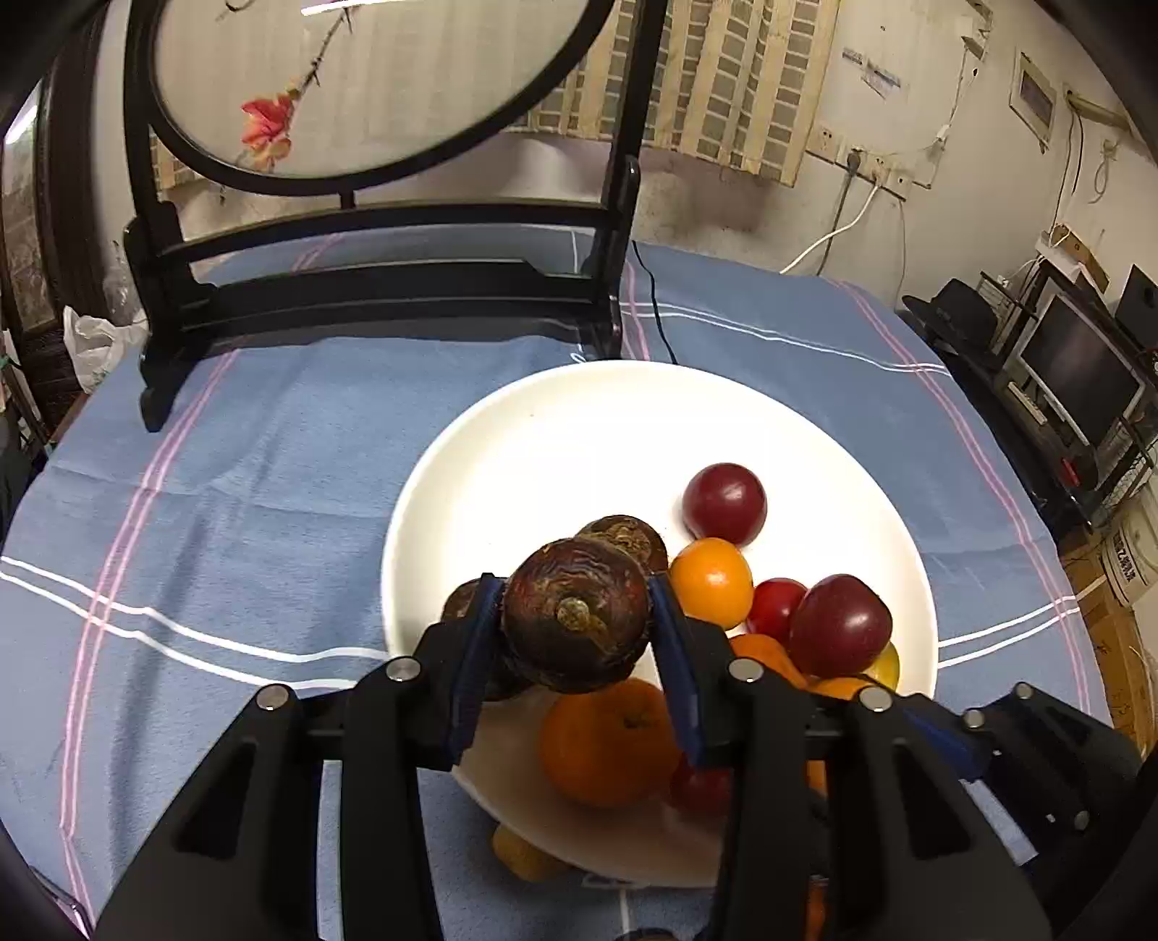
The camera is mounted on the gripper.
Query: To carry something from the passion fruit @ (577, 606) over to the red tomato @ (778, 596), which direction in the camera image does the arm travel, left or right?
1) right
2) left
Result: 1) right
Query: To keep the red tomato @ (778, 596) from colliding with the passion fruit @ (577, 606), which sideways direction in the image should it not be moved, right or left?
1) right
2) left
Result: 2) left
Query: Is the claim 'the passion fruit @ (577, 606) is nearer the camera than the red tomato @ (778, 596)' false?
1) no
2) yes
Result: 1) no
